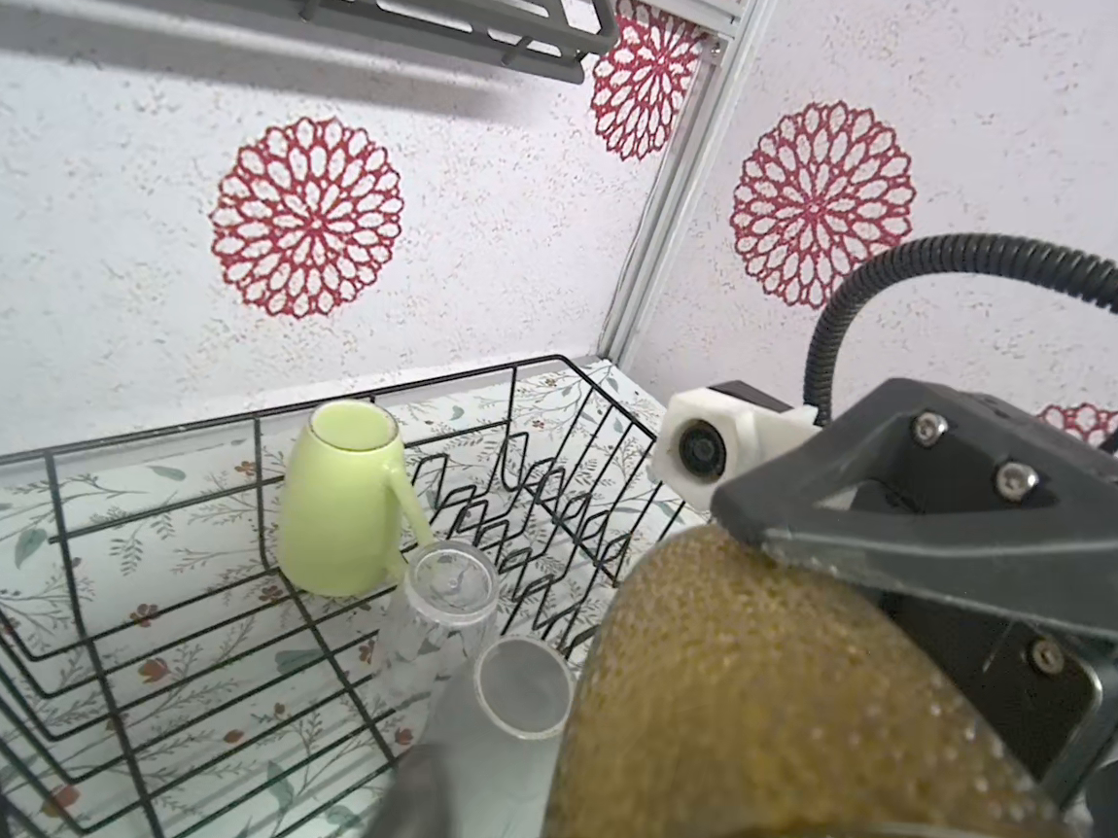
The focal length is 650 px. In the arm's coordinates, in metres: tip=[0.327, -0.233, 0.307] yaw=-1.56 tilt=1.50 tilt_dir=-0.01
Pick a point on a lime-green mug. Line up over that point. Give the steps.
Lime-green mug: pixel (347, 496)
Spot straight below the gripper: below the picture
Gap right in the picture ≈ -0.084 m
Gap up in the picture ≈ 0.260 m
Picture right, in the arm's axes = (cos(yaw), sin(yaw)) = (cos(-1.56), sin(-1.56)) = (0.011, -1.000)
Picture up, in the arm's axes = (-sin(yaw), cos(yaw)) = (1.000, 0.011)
Move = gap right * picture right + gap up * picture up = -0.084 * (0.011, -1.000) + 0.260 * (1.000, 0.011) = (0.259, 0.087) m
Goal = tip + move = (0.327, -0.233) + (0.259, 0.087) = (0.586, -0.146) m
Distance to move = sqrt(0.259^2 + 0.087^2) = 0.273 m
Already lined up (within 0.02 m)? 0.273 >= 0.02, so no
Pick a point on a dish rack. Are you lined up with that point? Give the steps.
Dish rack: pixel (192, 743)
Spot straight below the gripper: below the picture
Gap right in the picture ≈ -0.128 m
Gap up in the picture ≈ 0.162 m
Picture right, in the arm's axes = (cos(yaw), sin(yaw)) = (cos(-1.56), sin(-1.56)) = (0.011, -1.000)
Picture up, in the arm's axes = (-sin(yaw), cos(yaw)) = (1.000, 0.011)
Move = gap right * picture right + gap up * picture up = -0.128 * (0.011, -1.000) + 0.162 * (1.000, 0.011) = (0.161, 0.130) m
Goal = tip + move = (0.327, -0.233) + (0.161, 0.130) = (0.488, -0.103) m
Distance to move = sqrt(0.161^2 + 0.130^2) = 0.207 m
Lined up (within 0.02 m)? 0.207 >= 0.02, so no
